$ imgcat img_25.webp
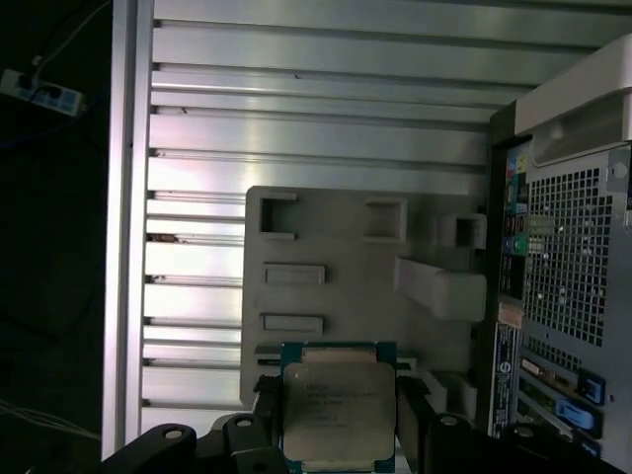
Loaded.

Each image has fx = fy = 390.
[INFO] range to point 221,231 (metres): 0.37
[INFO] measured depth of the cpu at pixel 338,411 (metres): 0.14
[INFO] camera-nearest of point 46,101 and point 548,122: point 548,122
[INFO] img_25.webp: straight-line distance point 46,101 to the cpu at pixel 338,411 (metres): 1.34
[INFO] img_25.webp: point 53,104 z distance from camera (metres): 1.12
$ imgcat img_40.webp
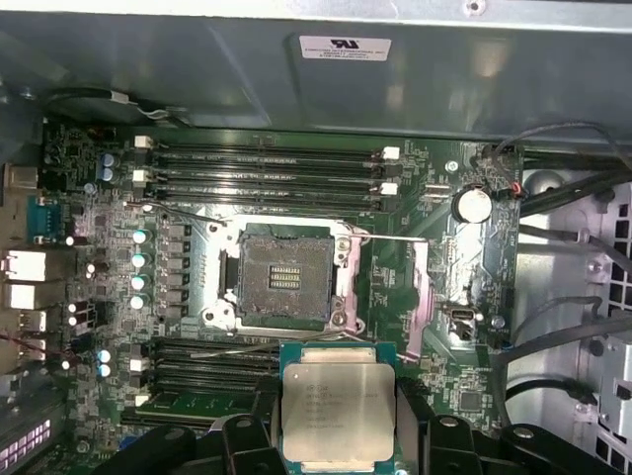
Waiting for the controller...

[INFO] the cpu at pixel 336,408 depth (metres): 0.14
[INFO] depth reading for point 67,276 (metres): 0.25
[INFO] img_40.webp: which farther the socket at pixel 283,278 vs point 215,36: socket at pixel 283,278
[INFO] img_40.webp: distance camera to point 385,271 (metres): 0.25
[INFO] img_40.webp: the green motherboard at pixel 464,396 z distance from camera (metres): 0.25
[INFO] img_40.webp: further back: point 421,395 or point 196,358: point 196,358
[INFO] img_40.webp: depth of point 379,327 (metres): 0.25
